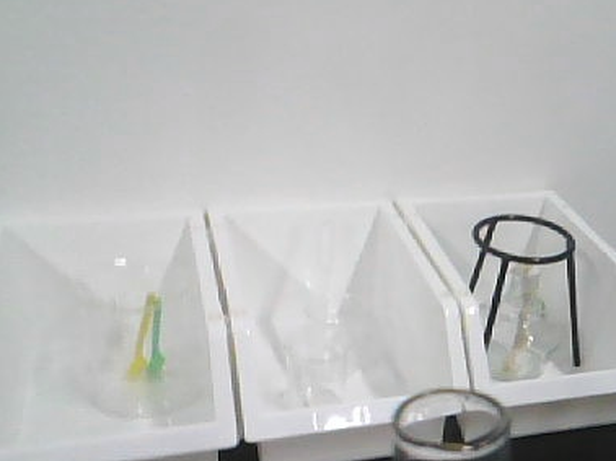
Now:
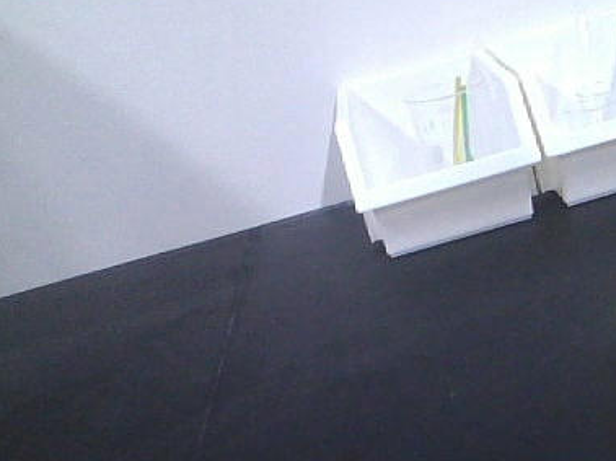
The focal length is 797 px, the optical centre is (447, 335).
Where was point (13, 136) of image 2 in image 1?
out of view
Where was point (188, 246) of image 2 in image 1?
out of view
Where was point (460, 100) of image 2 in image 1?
[152, 313]
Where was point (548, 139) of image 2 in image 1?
[250, 419]
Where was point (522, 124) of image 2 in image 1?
[221, 391]
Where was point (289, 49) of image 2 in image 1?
out of view
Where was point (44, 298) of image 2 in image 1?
out of view
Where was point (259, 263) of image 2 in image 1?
out of view
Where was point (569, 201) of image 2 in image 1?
out of view
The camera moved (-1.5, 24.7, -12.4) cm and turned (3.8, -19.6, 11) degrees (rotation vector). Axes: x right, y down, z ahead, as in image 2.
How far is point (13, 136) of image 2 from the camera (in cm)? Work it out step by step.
In image 1: out of view, so can't triangulate
Depth by eye ~ 78.2 cm
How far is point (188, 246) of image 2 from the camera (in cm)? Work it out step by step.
In image 1: out of view, so can't triangulate
Depth by eye ~ 83.7 cm
